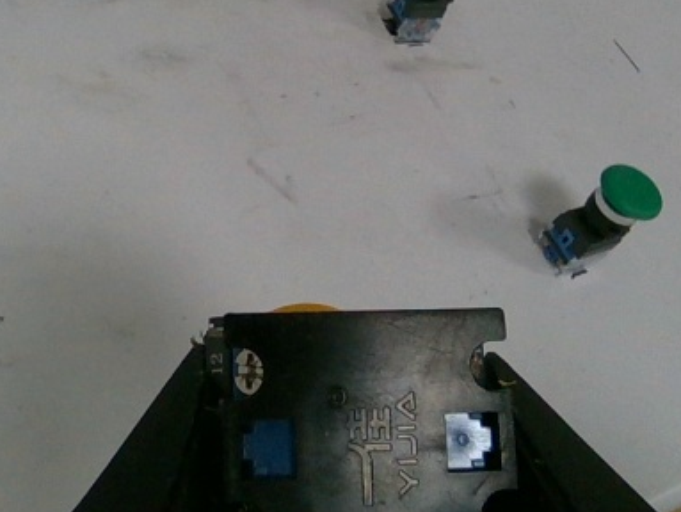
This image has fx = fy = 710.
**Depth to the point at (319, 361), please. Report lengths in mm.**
88 mm

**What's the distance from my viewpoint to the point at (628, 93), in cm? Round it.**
59 cm

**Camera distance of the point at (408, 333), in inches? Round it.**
4 in

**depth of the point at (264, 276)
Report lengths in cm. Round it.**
39 cm

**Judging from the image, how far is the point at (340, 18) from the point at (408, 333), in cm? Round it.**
48 cm

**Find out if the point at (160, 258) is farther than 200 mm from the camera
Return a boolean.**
true

